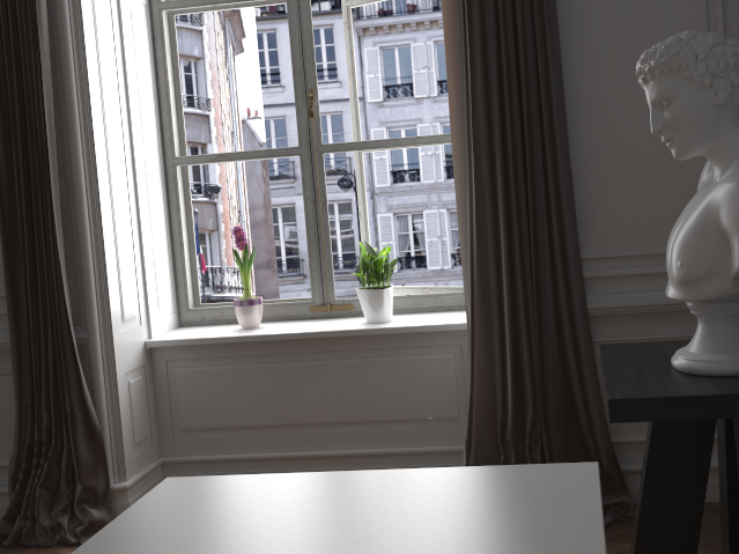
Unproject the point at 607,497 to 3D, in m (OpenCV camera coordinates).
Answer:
(0.89, 0.82, 3.82)

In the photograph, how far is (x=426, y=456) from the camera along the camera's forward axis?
4.47 meters

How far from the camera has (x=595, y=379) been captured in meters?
3.88

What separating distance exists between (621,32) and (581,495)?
2.42 m

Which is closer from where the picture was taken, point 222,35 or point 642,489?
point 642,489

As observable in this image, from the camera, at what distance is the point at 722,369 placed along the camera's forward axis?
265 cm

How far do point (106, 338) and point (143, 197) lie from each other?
2.32 ft

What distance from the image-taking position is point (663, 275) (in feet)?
12.7

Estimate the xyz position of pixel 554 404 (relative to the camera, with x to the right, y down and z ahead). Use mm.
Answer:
(698, 478, 3853)

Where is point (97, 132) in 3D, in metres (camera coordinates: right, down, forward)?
(-1.13, -0.60, 4.27)

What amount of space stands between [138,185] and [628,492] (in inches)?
97.1

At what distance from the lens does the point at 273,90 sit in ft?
25.0

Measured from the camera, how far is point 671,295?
273 cm

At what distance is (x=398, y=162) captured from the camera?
759 centimetres

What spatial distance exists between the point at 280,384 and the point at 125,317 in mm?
729

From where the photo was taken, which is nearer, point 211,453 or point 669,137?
point 669,137

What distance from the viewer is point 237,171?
7682mm

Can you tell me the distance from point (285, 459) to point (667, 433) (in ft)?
7.12

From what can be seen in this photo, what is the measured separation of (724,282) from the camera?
2584mm

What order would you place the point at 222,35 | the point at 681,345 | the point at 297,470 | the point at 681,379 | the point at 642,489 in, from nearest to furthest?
the point at 681,379
the point at 642,489
the point at 681,345
the point at 297,470
the point at 222,35

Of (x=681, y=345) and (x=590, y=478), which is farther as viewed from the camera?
(x=681, y=345)

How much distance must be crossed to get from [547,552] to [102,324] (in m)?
3.06

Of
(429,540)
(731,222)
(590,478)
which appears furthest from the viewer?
(731,222)
